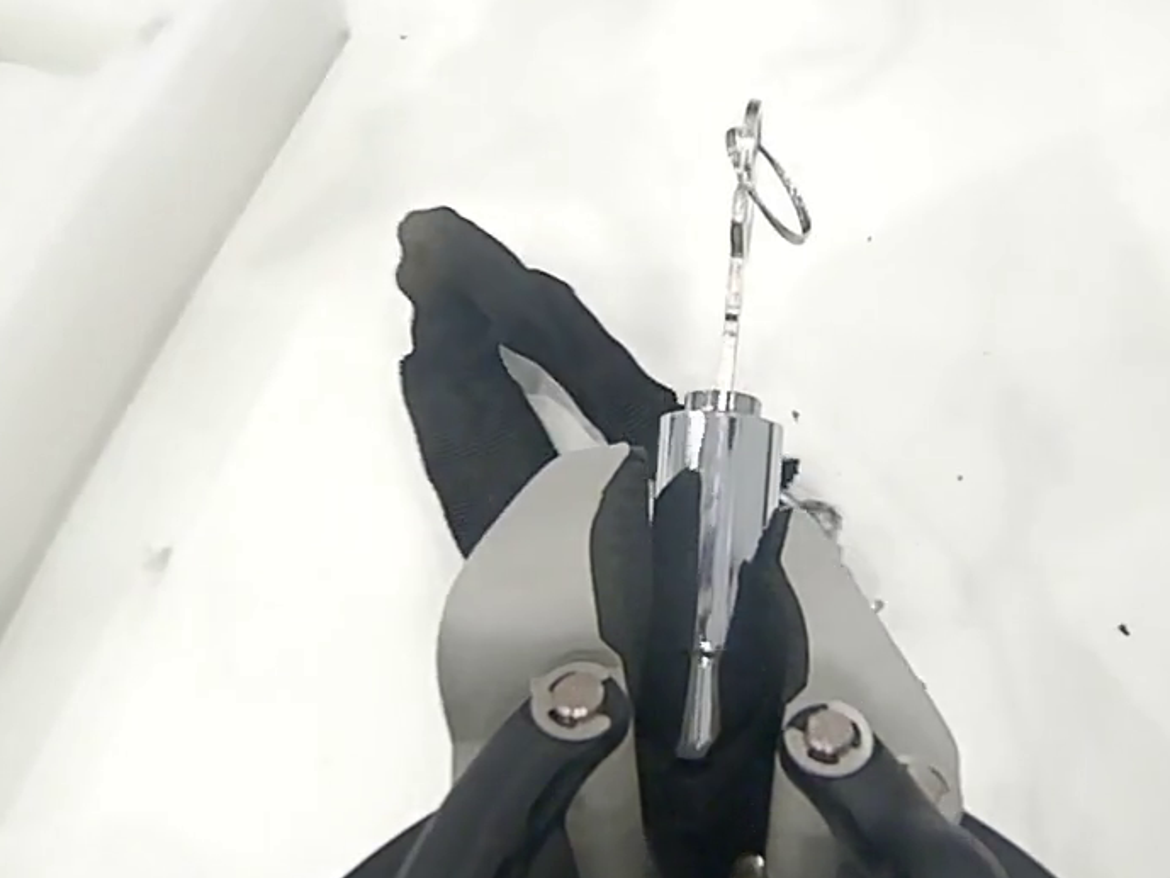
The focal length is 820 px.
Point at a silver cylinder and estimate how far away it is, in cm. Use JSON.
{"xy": [719, 435], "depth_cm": 12.0}
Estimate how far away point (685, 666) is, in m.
0.11
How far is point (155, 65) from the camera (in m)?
0.24
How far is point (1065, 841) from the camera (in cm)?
18.6
